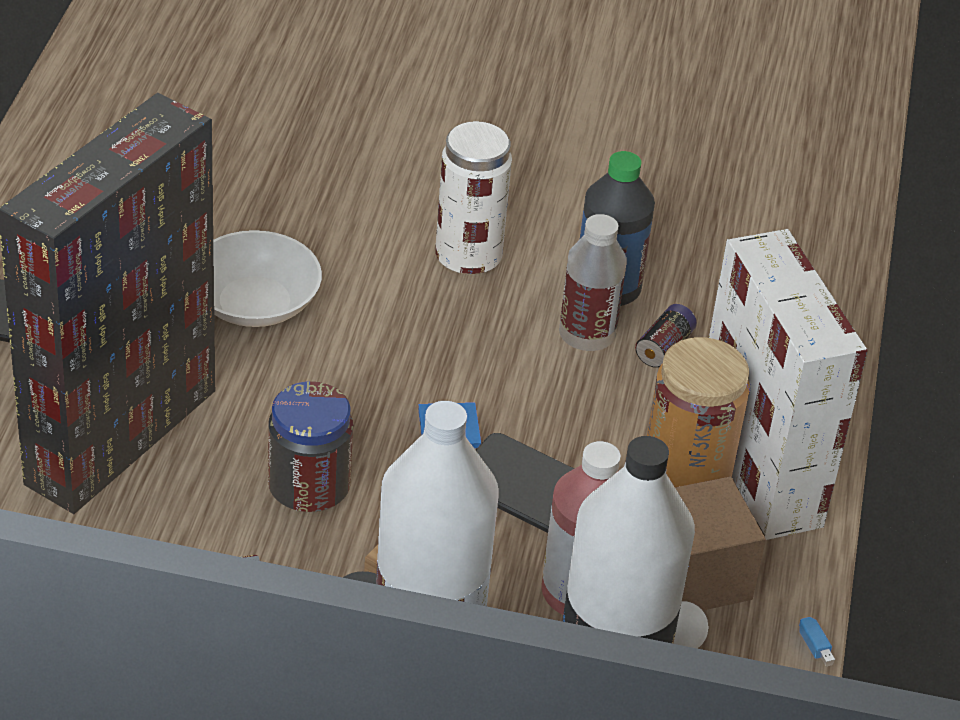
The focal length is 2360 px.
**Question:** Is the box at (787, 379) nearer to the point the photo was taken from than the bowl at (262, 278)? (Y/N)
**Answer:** Y

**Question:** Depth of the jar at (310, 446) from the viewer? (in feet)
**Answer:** Approx. 6.6 ft

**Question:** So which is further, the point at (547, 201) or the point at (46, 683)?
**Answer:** The point at (547, 201)

